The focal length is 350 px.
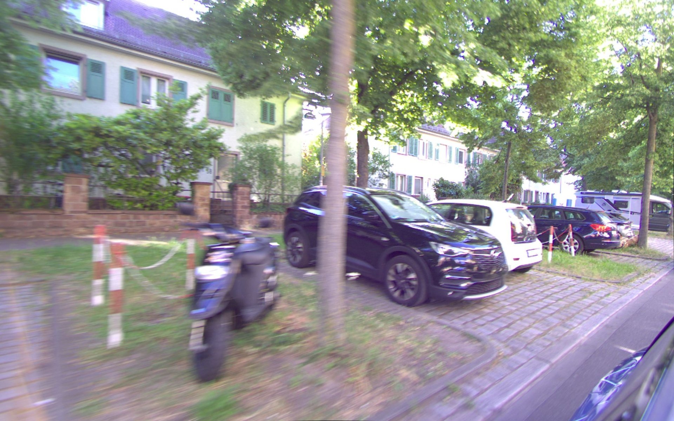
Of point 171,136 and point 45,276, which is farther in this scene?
point 171,136

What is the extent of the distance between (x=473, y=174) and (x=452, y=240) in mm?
26844

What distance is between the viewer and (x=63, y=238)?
8378 mm

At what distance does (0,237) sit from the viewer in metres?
8.10

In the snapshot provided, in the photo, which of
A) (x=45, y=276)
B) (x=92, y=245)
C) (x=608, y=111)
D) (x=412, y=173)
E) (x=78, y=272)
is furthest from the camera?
(x=412, y=173)

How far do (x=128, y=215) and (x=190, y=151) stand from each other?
2.55 metres

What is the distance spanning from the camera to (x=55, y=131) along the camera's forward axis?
9166 millimetres

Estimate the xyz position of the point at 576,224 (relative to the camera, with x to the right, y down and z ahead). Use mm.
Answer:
(7593, 545, 10859)

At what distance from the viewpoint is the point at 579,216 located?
36.2 feet

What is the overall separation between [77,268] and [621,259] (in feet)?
43.7

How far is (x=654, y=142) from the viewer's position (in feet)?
39.4

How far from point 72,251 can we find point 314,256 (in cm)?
447

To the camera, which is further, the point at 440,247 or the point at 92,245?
the point at 92,245

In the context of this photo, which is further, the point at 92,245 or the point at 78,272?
the point at 92,245

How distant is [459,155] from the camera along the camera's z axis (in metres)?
29.1

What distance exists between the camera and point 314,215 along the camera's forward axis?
6505mm

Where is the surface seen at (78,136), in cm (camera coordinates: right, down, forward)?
(-664, -177, 911)

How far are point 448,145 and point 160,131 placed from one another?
2352 cm

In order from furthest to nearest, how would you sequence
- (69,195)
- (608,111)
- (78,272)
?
1. (608,111)
2. (69,195)
3. (78,272)

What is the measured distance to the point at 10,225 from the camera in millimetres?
8569

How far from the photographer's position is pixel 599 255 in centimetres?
969

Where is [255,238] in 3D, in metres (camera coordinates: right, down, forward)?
(-0.70, 0.28, 3.15)

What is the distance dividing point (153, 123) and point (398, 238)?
27.7 ft
